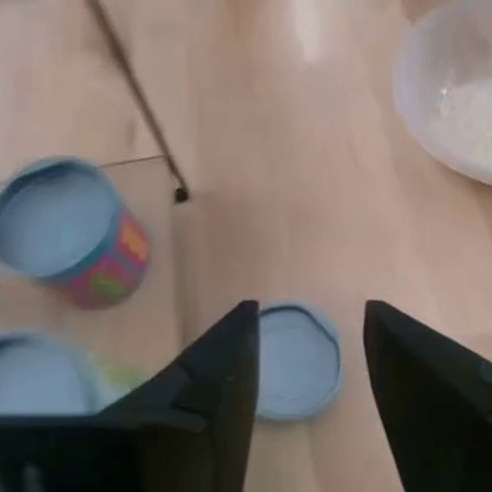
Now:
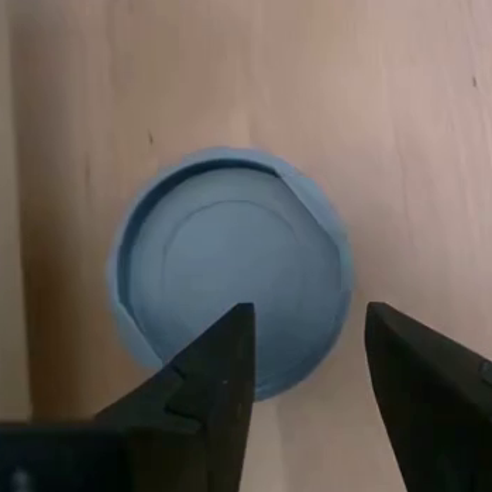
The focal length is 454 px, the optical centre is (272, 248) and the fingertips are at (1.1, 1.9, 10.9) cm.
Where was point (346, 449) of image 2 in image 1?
[353, 462]
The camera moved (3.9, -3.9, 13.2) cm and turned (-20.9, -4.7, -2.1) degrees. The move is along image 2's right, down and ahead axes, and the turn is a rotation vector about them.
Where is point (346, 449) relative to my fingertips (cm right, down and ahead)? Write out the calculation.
Match in image 1: (353, 462)
Lens distortion: small
With the camera's turn undone = (353, 462) rotated by (20.9, 4.7, 2.1) degrees = (378, 287)
Shift in y = 287 - 449 = -162 px
Pixels from centre = 287 - 248 = 39 px
Depth = (focal length · move down - pixels from centre · move ahead) / shift = (454 · (-3.9) - 39 · 13.2) / (-162) = (-1770.6 - 514.8) / (-162) = -2285.4 / (-162) = 14.1 cm
Right of the camera = (x - centre x) · depth / focal length = (346 - 272) · 14.1 / 454 = 2.3 cm
Down from the camera = (y - centre y) · depth / focal length = (449 - 248) · 14.1 / 454 = 6.2 cm
From the fingertips = (right, down, depth) - fingertips = (2.3, 6.2, 14.1) - (1.1, 1.9, 10.9) = (1.2, 4.3, 3.2) cm
Between the fingers? no
